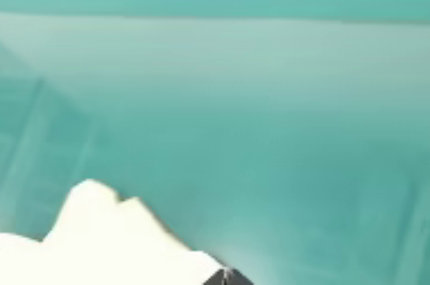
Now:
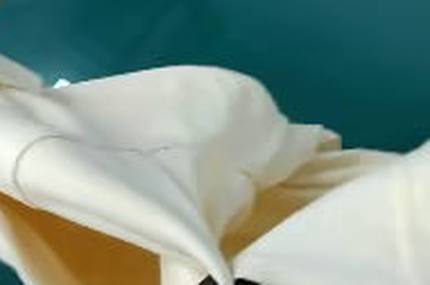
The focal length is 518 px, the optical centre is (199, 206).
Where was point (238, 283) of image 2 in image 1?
on the gripper
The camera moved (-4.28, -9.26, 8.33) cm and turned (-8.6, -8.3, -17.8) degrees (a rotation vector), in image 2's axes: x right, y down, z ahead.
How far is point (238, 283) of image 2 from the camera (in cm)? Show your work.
Same point in image 1: it moves with the camera, so can't triangulate
Estimated depth ≈ 15.5 cm
